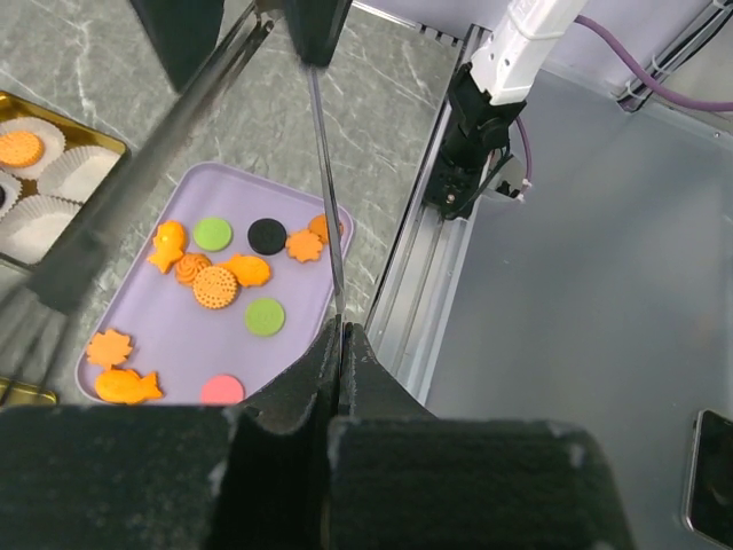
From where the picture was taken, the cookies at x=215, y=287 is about 19.5 inches away.
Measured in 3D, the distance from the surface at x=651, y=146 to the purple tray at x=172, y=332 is 30.9 inches.
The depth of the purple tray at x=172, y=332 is 19.1 inches.
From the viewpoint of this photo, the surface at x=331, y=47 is 6.5 inches away.
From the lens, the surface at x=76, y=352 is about 18.2 inches away.
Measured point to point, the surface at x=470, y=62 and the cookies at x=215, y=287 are 15.1 inches apart.
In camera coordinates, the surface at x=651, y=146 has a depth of 29.2 inches.
